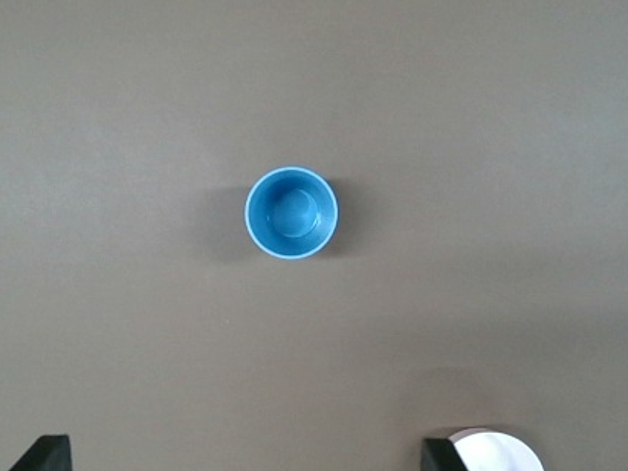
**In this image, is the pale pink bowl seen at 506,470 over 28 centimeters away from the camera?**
Yes.

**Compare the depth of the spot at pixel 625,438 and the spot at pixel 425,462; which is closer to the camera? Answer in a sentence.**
The spot at pixel 425,462 sits closer.

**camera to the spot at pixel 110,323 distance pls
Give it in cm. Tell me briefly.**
About 63.6 centimeters.

